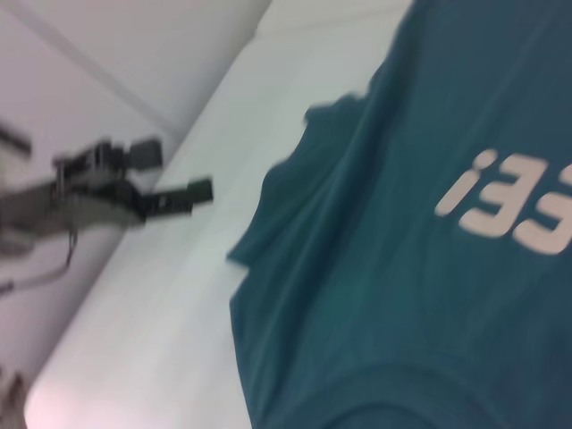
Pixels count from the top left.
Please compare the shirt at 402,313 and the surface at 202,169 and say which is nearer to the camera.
The shirt at 402,313
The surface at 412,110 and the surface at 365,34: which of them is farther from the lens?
The surface at 365,34
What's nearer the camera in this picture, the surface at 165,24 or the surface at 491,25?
The surface at 491,25
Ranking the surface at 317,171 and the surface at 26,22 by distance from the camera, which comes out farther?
The surface at 26,22
